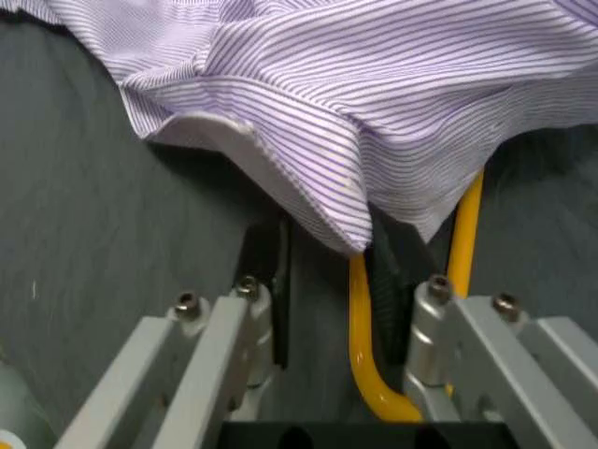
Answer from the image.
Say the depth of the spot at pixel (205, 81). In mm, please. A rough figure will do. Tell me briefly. It's 128 millimetres away.
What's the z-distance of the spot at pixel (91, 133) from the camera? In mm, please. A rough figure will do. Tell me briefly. The spot at pixel (91, 133) sits about 188 millimetres away.
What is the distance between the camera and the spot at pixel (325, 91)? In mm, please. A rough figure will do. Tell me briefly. Looks like 111 millimetres.
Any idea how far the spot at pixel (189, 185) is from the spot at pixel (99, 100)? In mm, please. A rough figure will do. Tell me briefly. I'd say 74 millimetres.
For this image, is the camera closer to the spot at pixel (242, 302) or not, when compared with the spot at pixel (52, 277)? Yes
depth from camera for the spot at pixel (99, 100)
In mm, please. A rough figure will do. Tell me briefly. The camera is 192 millimetres from the spot at pixel (99, 100).
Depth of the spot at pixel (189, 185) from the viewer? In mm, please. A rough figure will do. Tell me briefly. 182 millimetres, roughly.
